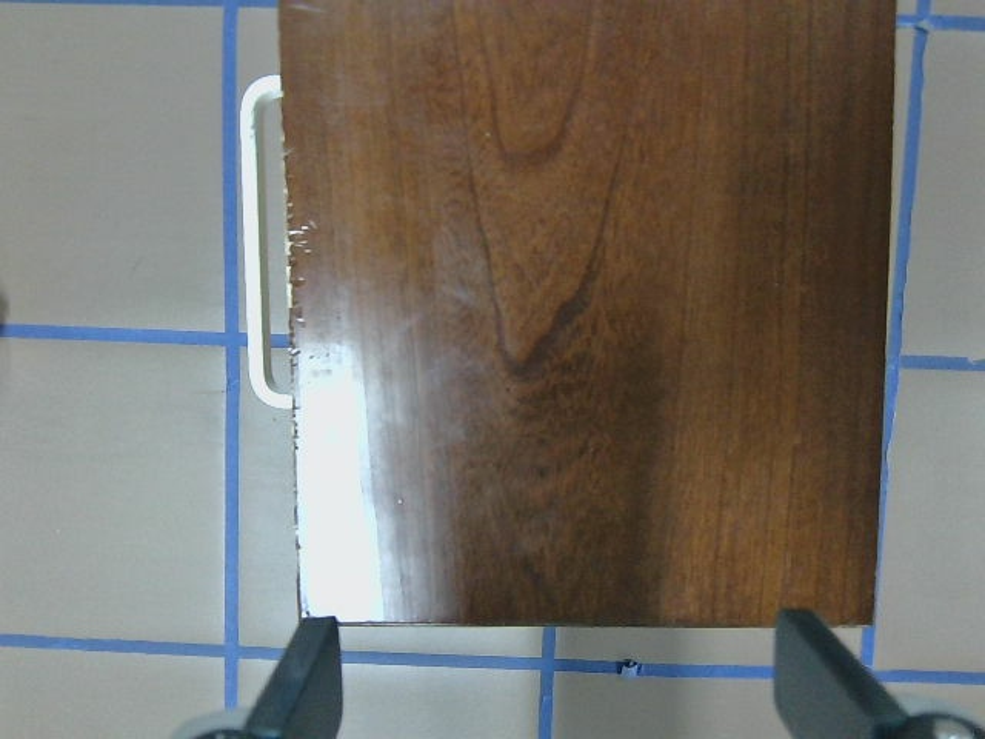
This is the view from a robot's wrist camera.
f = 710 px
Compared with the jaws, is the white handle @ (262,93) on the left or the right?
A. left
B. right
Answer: A
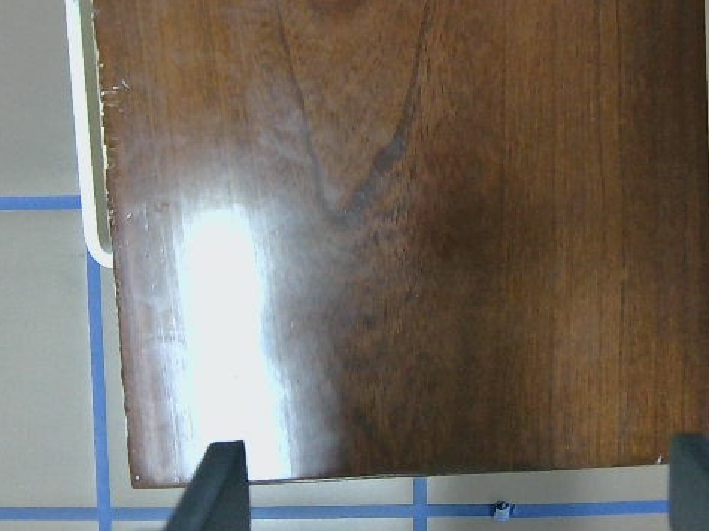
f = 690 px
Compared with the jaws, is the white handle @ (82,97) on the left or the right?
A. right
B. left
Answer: B
